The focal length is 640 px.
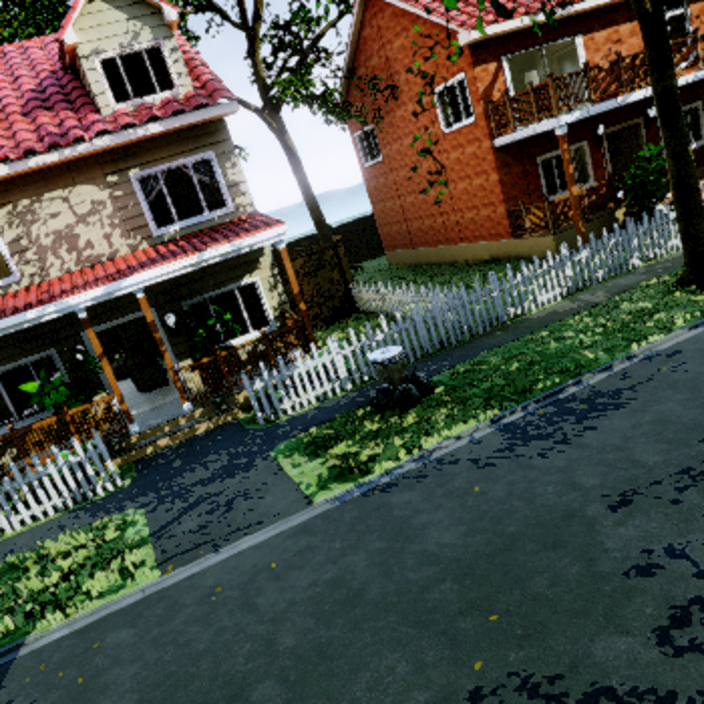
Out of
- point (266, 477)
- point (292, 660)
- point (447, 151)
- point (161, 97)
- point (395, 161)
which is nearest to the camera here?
point (292, 660)

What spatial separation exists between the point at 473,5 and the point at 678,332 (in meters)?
13.7

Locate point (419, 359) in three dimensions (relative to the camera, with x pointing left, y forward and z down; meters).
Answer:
(-1.48, 14.11, 0.23)

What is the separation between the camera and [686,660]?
4.48 metres

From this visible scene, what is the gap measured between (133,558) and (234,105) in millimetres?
10534

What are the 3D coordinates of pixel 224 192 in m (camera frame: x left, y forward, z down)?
(3.02, 15.79, -3.68)

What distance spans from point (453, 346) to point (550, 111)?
778cm

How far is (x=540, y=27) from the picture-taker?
67.3 feet

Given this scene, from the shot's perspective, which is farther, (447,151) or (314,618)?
(447,151)

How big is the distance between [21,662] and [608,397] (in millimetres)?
8549

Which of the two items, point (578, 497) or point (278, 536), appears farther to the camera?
point (278, 536)

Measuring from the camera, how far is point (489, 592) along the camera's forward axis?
19.4 feet

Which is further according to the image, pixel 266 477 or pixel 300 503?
pixel 266 477

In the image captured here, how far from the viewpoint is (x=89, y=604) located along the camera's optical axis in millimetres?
8072

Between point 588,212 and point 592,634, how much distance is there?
54.4 ft

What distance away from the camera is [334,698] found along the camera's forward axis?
5.17 metres

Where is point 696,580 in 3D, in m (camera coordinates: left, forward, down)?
(-2.92, 5.24, 1.95)

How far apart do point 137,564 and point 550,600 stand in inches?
232

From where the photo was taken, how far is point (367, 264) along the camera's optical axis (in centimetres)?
3346

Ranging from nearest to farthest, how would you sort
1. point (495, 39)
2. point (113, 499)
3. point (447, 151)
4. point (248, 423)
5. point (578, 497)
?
point (578, 497), point (113, 499), point (248, 423), point (495, 39), point (447, 151)

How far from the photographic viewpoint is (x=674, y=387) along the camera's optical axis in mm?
9052

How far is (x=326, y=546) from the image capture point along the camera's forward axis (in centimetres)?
774

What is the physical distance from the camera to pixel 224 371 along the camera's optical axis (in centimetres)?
1435
